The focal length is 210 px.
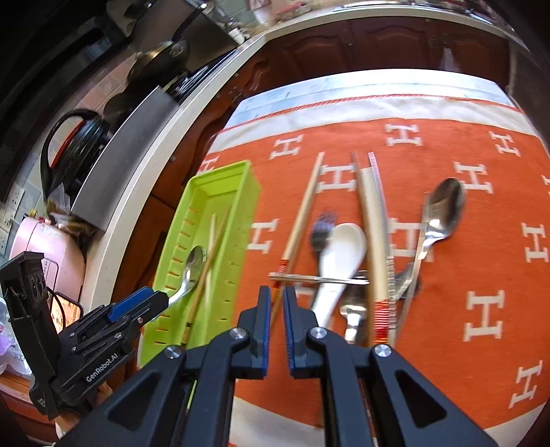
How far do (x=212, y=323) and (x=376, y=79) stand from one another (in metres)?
0.483

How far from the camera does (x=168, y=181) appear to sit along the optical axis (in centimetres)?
39.8

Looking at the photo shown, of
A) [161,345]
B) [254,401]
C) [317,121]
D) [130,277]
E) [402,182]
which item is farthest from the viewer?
[130,277]

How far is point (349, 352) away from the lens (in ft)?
0.217

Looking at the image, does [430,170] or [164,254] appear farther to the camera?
[164,254]

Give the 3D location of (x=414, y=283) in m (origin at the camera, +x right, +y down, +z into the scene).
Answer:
(0.118, 0.039, 0.148)

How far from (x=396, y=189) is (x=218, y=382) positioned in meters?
0.228

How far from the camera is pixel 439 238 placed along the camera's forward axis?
15.3 cm

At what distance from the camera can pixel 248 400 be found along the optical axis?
6.83 inches

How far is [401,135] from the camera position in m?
0.217

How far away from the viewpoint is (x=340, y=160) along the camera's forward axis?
24.6cm

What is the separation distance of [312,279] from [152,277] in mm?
357

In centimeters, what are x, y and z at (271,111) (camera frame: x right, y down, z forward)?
(-0.8, -26.1, 38.1)

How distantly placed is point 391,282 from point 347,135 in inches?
8.13

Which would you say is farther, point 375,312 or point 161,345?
point 161,345

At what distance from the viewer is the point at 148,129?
364mm

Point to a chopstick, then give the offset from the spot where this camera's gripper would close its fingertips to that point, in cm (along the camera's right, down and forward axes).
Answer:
[298, 227], offset (2.4, -4.8, 10.1)

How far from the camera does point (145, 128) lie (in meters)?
0.357
